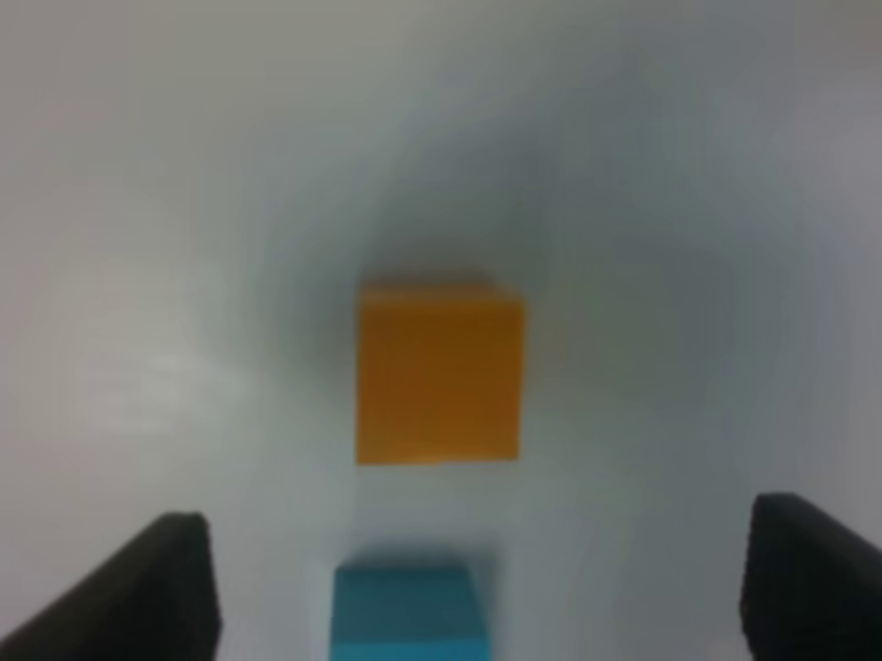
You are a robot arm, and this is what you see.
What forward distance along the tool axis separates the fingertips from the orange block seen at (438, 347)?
3.1 in.
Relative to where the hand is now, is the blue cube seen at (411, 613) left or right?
Left.
